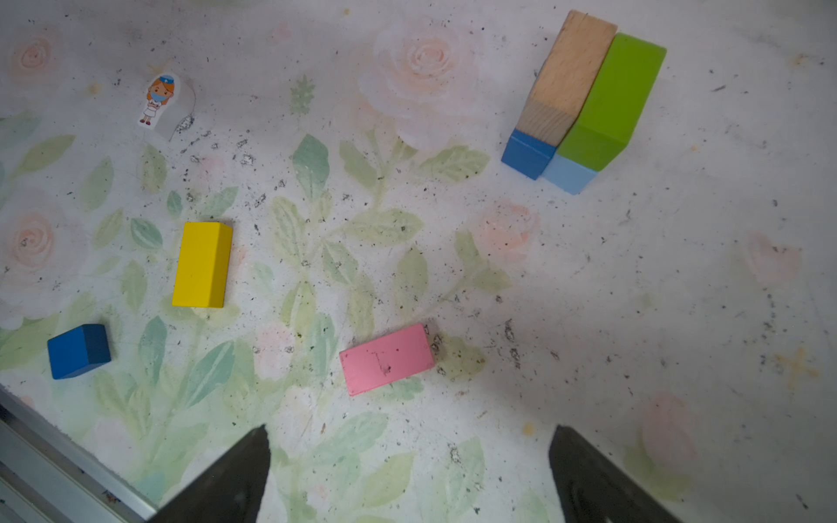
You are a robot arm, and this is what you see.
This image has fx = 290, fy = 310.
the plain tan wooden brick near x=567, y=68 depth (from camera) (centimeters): 17
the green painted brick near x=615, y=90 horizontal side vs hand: right
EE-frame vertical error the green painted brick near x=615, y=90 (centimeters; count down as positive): -10
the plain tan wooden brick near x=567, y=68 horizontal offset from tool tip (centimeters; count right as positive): 9
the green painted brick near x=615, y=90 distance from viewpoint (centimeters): 16
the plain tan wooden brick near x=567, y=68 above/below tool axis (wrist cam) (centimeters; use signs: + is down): -11
